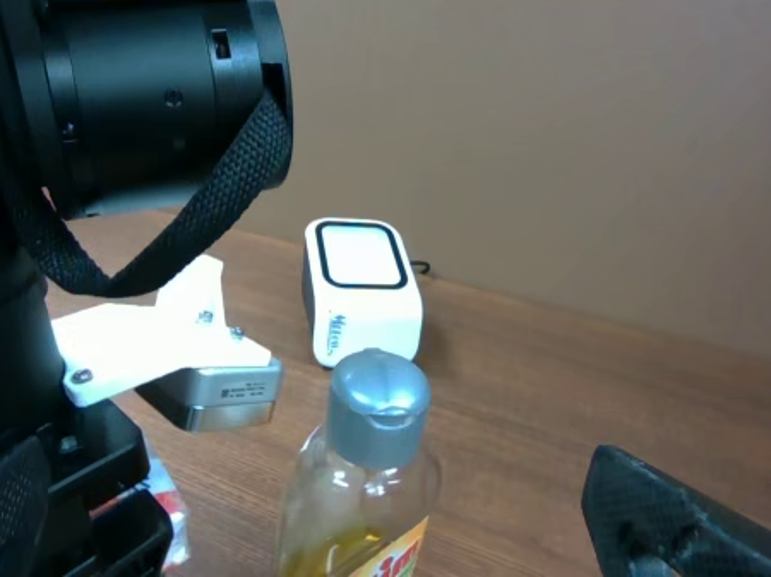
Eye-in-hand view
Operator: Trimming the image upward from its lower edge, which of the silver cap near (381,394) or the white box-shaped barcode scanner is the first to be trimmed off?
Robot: The silver cap
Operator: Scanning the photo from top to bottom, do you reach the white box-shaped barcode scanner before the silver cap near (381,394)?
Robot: Yes
